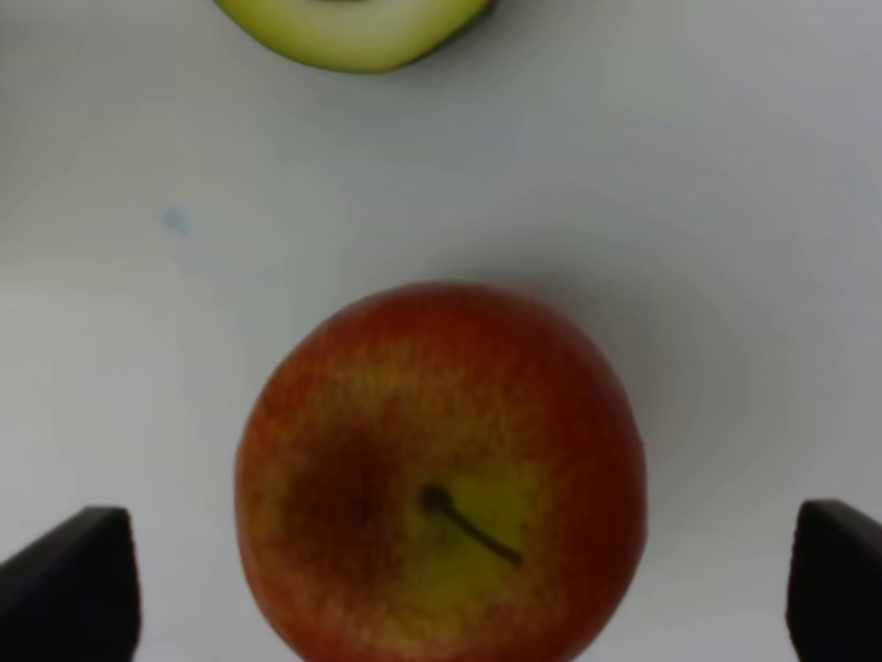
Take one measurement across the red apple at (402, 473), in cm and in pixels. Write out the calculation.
Actual span ≈ 7.3 cm
Edge pixels: (236, 473), (644, 473)
Apparent span = 644 − 236 = 408 px
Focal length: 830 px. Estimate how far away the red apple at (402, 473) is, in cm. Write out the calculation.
Depth = focal length × actual span ÷ apparent span = 830 × 7.3 ÷ 408 = 14.9 cm
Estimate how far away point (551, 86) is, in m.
0.20
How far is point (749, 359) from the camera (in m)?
0.20
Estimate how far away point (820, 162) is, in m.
0.19
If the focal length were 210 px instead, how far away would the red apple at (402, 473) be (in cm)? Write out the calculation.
Depth = focal length × actual span ÷ apparent span = 210 × 7.3 ÷ 408 = 3.8 cm
